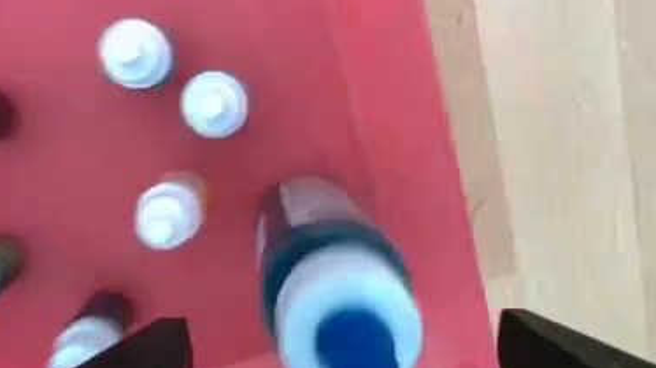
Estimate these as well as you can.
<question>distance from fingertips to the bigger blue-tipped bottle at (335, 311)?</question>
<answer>Roughly 5mm.</answer>
